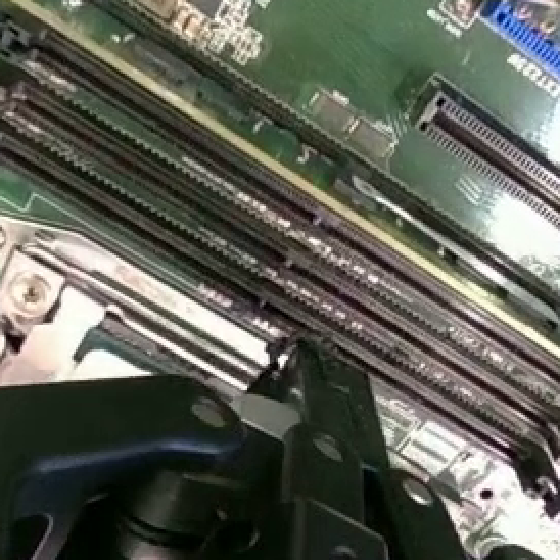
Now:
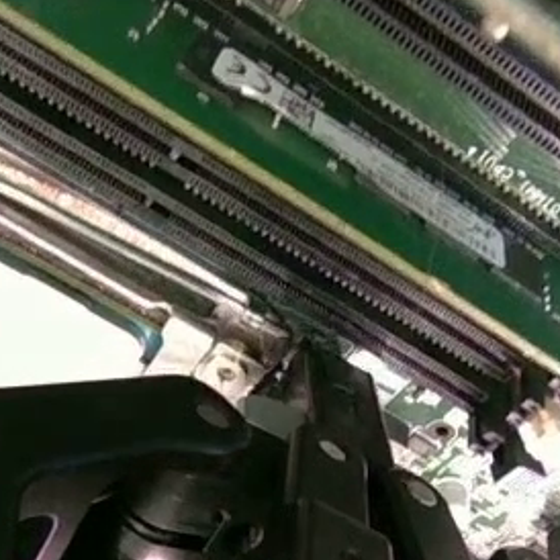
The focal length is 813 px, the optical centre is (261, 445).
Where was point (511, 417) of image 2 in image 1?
[557, 464]
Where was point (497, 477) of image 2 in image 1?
[551, 515]
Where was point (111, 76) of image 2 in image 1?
[302, 183]
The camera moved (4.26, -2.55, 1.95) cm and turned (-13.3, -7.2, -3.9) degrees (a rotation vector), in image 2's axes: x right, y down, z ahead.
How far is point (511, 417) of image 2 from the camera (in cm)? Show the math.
In image 1: (557, 464)
Lens distortion: small
Corrected for the turn = (557, 464) rotated by (13.3, 7.2, 3.9) degrees = (691, 294)
Disparity in x = 691 − 511 = 180 px
Pixels from centre = 691 − 261 = 430 px
Depth = (focal length × move right − pixels from centre × move ahead) / disparity = (813 × 4.26 − 430 × 1.95) / 180 = (3463.38 − 838.5) / 180 = 2624.88 / 180 = 14.6 cm
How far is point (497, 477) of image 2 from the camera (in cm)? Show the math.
In image 1: (551, 515)
Lens distortion: small
Corrected for the turn = (551, 515) rotated by (13.3, 7.2, 3.9) degrees = (675, 348)
Disparity in x = 675 − 497 = 178 px
Pixels from centre = 675 − 261 = 414 px
Depth = (focal length × move right − pixels from centre × move ahead) / disparity = (813 × 4.26 − 414 × 1.95) / 178 = (3463.38 − 807.3) / 178 = 2656.08 / 178 = 14.9 cm
